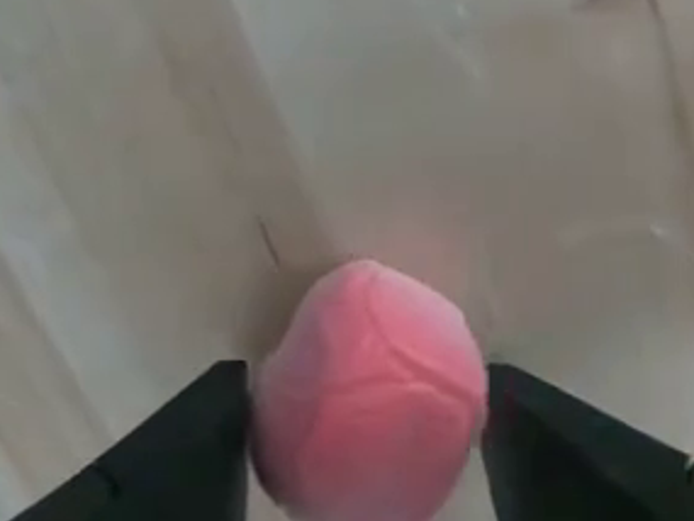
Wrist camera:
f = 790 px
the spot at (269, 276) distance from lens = 4.4in
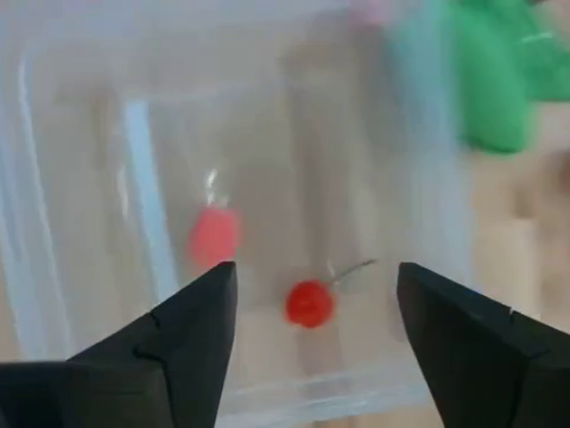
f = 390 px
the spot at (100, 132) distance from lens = 8.7in
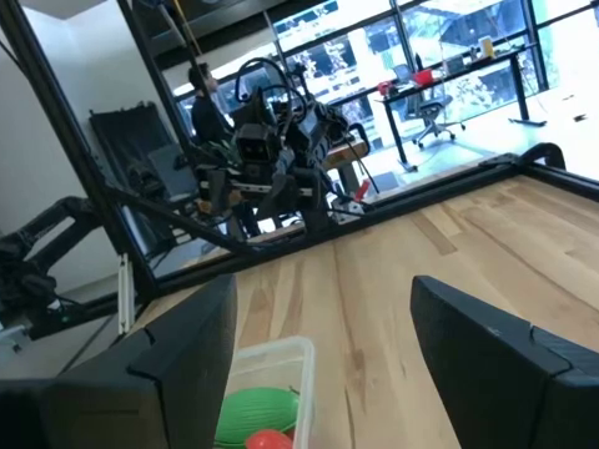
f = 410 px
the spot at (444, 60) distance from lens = 139.2in
